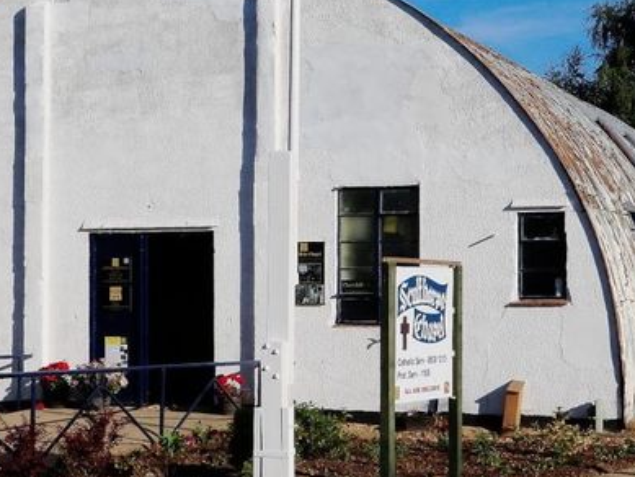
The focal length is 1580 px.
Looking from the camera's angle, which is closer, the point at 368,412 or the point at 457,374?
the point at 457,374

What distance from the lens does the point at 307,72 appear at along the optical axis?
66.3ft

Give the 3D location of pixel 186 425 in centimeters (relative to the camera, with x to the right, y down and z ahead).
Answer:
(-153, 218, 1852)

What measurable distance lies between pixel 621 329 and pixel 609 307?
0.28 meters

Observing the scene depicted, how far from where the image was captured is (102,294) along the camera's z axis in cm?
2107

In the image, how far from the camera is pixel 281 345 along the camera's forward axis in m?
12.3

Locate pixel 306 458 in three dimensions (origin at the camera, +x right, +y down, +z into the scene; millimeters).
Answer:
(-109, 2043, 14787)

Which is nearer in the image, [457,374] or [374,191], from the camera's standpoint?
[457,374]

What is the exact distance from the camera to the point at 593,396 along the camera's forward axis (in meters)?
18.7

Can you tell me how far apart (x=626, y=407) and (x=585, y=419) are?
19.6 inches

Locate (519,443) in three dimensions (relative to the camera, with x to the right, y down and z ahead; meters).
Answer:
(2.15, 2.17, 16.92)

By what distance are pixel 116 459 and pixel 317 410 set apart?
199 centimetres

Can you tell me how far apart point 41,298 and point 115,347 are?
1.20m

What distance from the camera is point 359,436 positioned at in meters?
17.5

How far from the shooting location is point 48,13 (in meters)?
21.3

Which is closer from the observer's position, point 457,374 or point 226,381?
point 457,374

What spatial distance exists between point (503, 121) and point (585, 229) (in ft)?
5.44

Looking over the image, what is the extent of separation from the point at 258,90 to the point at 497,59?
474 centimetres

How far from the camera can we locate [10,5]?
70.9ft

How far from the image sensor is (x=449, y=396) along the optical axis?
13220 mm

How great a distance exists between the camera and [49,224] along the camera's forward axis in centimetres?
2117
